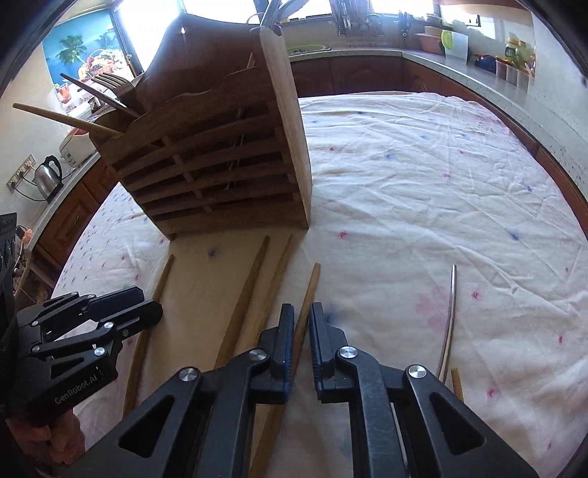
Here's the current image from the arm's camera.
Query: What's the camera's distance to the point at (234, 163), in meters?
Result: Close to 0.128 meters.
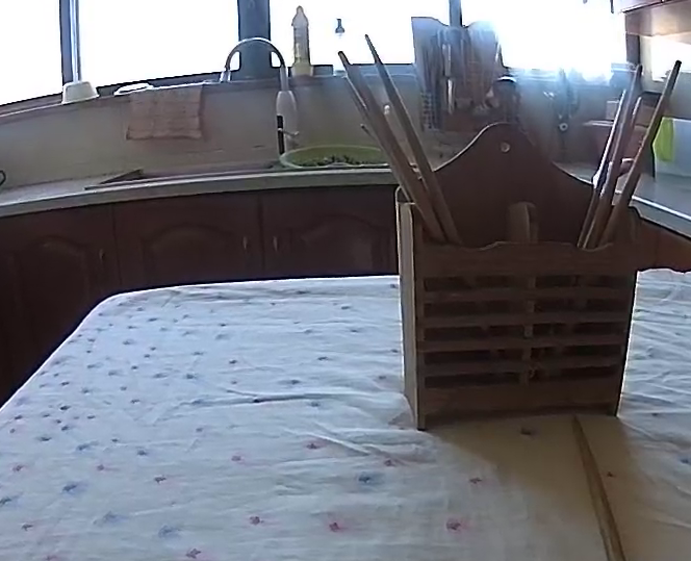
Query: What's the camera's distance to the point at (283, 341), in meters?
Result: Close to 0.545 meters.
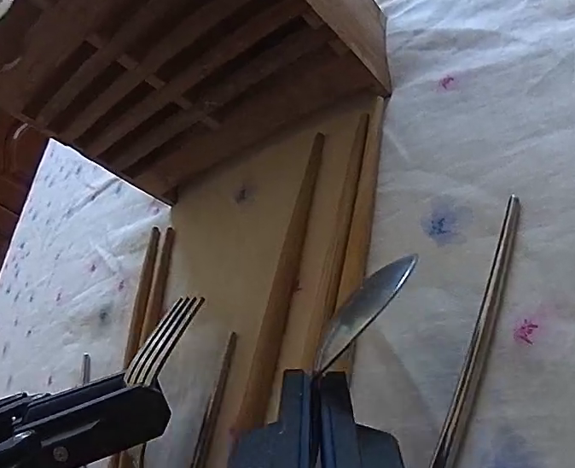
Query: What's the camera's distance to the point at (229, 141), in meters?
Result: Close to 0.235 meters.
